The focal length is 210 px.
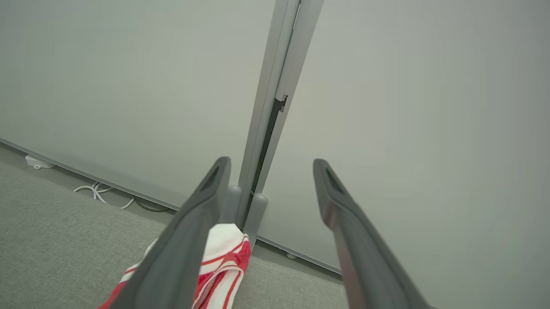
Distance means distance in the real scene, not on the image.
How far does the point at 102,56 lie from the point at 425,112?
62.1 centimetres

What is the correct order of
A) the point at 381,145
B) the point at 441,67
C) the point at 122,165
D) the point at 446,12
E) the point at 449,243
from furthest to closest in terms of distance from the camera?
the point at 122,165
the point at 449,243
the point at 381,145
the point at 441,67
the point at 446,12

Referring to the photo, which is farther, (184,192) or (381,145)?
(184,192)

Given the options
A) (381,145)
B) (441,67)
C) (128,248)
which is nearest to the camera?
(128,248)

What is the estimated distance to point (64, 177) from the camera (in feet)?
2.009

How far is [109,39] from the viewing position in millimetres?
395

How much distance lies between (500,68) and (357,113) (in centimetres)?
21.2

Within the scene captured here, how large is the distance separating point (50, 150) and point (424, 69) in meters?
0.953

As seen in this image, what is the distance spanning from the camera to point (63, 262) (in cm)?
21.7

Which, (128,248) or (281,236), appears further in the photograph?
(281,236)

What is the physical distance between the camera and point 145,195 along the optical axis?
60.8 cm

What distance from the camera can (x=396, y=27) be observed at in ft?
0.980

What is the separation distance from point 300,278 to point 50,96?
27.77 inches

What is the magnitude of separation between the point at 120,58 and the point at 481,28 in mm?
610

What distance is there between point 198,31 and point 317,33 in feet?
0.658

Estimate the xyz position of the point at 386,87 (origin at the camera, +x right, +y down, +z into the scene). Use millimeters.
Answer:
(185, -107, 342)

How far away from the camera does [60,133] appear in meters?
0.558

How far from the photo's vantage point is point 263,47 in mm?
352

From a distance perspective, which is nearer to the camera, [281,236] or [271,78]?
[271,78]

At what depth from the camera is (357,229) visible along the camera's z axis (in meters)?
0.070

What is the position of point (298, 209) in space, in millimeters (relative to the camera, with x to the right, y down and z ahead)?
(62, 141, 519)

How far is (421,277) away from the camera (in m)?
0.549

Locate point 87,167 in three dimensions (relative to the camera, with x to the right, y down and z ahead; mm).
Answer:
(-548, 44, 606)
